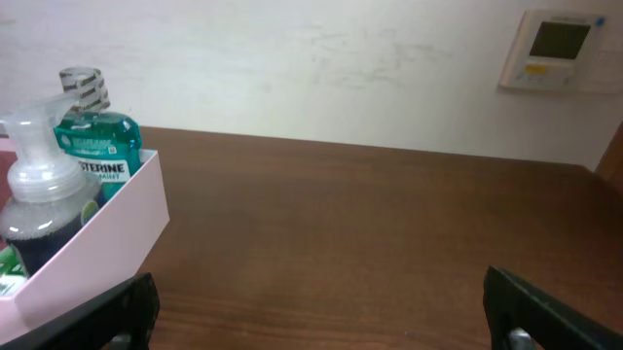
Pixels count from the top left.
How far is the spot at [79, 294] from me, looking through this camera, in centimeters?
22.4 cm
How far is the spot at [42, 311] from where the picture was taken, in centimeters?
19.3 cm
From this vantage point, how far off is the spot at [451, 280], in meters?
0.335 m
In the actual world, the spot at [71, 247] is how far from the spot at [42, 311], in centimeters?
4.0 cm
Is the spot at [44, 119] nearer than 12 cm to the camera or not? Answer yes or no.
No
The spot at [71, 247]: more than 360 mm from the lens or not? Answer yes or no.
No
